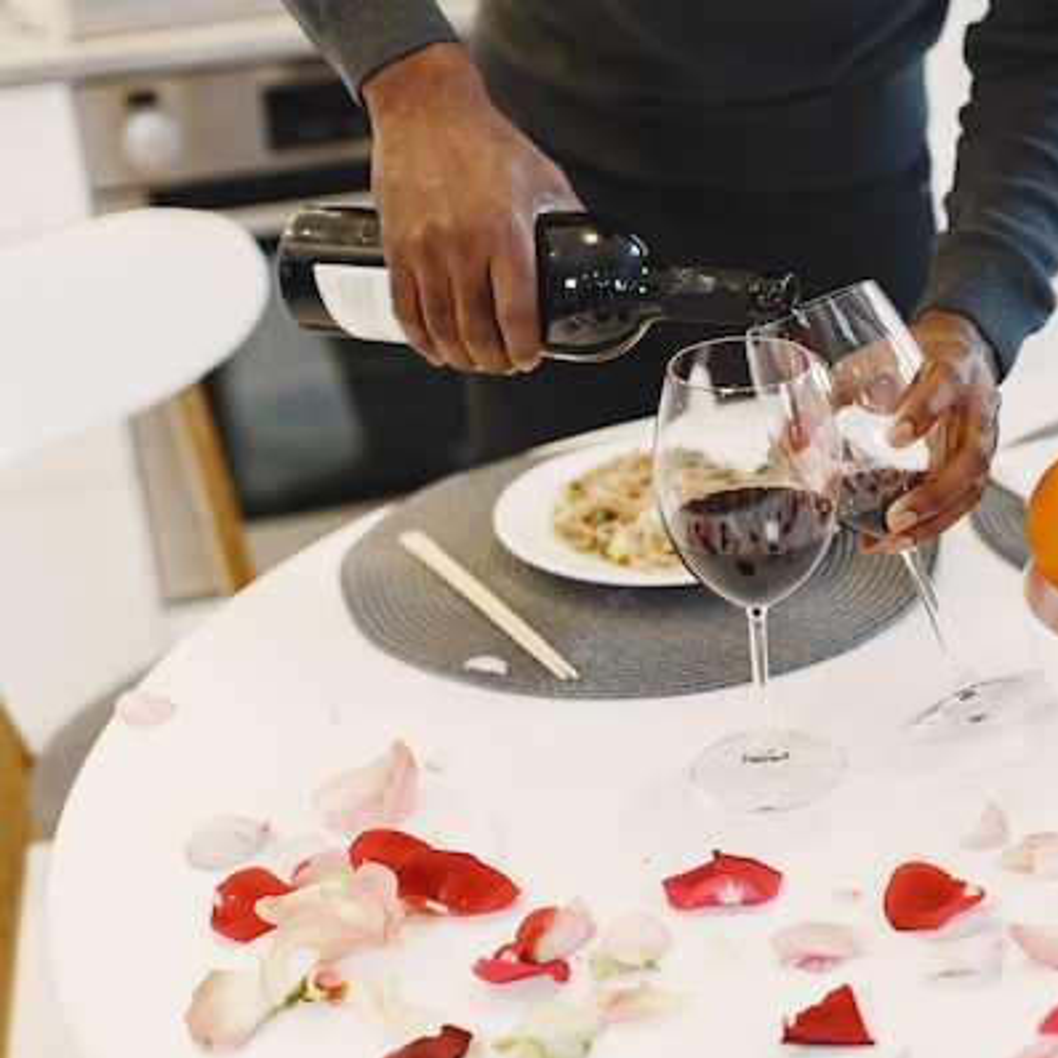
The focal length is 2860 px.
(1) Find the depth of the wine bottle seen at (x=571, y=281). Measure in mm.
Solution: around 1698 millimeters
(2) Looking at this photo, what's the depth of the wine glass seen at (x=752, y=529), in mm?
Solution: around 1463 millimeters
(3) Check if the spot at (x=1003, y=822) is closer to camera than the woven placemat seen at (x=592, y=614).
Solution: yes
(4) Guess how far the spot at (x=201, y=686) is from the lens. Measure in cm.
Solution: around 167.2 centimeters
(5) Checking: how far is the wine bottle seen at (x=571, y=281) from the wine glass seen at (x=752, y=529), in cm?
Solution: around 30.1 centimeters
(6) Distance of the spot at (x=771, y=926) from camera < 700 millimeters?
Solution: no
